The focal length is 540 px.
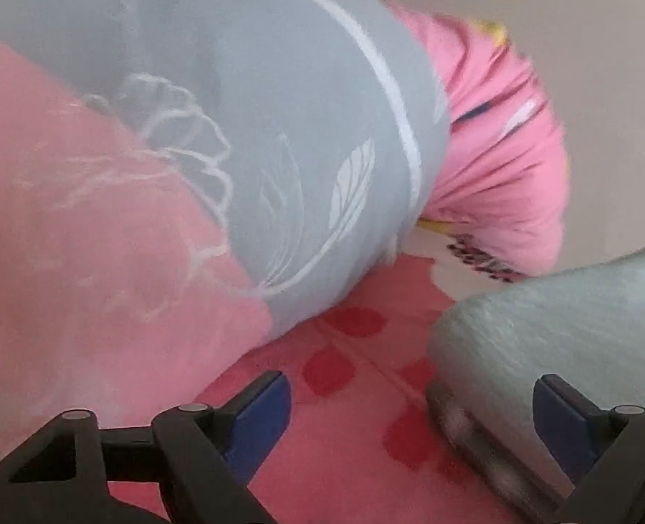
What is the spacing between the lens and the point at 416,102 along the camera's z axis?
0.361 metres

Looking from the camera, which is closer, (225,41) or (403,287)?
(225,41)

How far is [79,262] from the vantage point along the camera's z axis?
0.220 meters

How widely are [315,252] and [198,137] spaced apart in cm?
9.9

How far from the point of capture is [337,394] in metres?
0.380

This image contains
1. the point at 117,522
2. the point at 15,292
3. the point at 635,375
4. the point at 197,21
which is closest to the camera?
the point at 117,522

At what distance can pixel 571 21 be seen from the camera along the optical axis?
1.060m

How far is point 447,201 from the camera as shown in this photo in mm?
566

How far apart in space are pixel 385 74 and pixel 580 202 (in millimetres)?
995

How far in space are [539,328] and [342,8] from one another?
23.6 cm

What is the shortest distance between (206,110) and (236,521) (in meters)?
0.234

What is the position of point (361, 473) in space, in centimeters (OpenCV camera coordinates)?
(2.1, 13.3, 31.8)

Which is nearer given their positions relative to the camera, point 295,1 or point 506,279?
point 295,1

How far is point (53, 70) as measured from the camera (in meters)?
0.256

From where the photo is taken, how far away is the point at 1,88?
24.2 centimetres

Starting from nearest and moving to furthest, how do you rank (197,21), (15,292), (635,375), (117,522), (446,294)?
1. (117,522)
2. (15,292)
3. (635,375)
4. (197,21)
5. (446,294)

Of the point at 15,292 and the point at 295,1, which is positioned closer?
the point at 15,292

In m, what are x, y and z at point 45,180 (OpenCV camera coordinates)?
(-0.130, -0.036, 0.221)

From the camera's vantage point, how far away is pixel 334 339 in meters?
0.434

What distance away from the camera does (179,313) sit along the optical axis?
9.99 inches

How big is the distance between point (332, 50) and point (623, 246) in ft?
3.393

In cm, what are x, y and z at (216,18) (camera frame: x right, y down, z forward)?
(-6.7, -14.2, 28.9)

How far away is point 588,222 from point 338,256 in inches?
40.20
